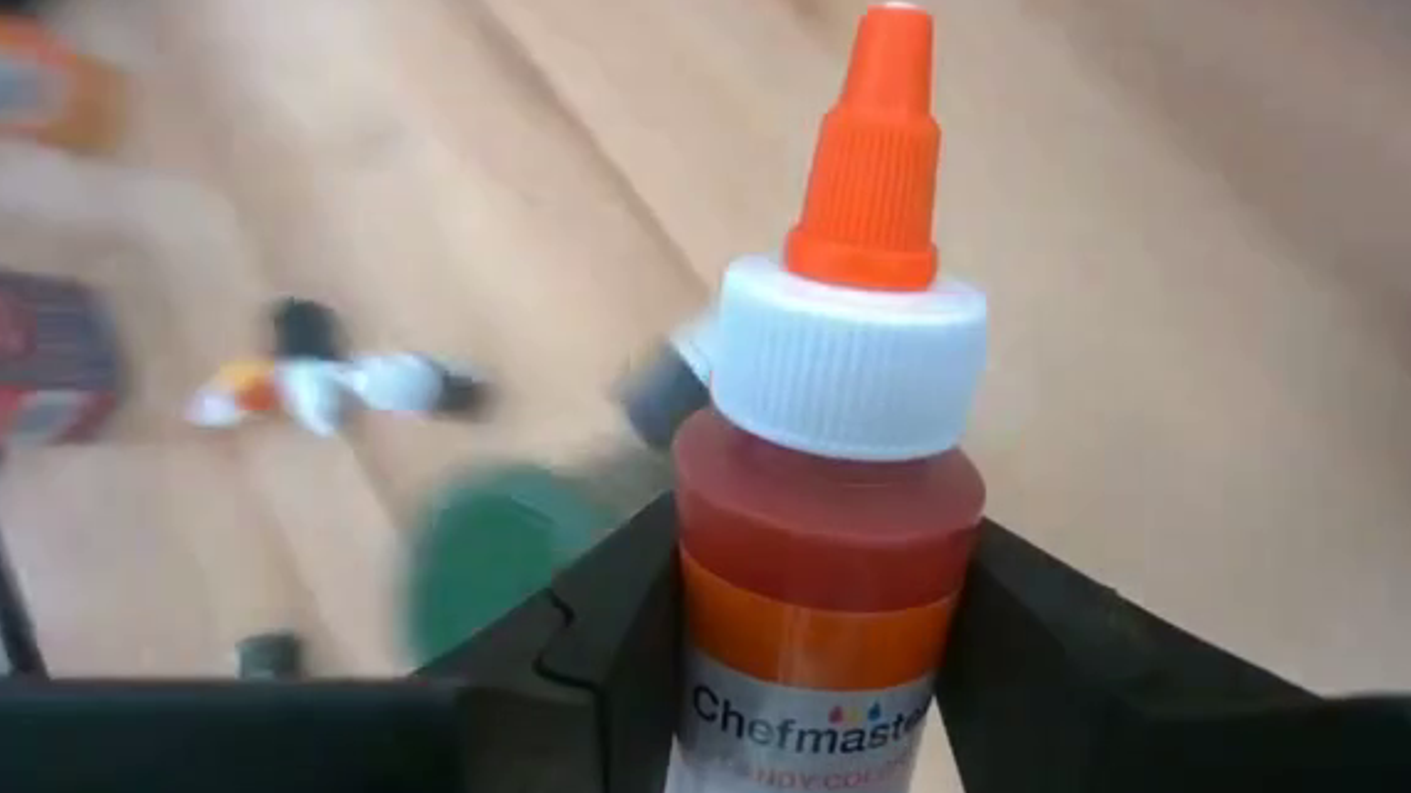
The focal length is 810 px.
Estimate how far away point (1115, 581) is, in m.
0.190
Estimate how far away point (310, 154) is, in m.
0.311
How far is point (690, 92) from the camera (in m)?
0.249
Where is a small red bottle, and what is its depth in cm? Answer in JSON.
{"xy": [829, 480], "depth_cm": 7.7}
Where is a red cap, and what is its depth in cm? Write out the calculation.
Location: (861, 245)
Opposite edges: (859, 287), (865, 15)
Apparent size = √((865 - 859)² + (287 - 15)²) = 272 px
Actual size ≈ 2.5 cm
Distance from the camera = focal length × actual size / apparent size = 810 × 2.5 / 272 = 7.4 cm
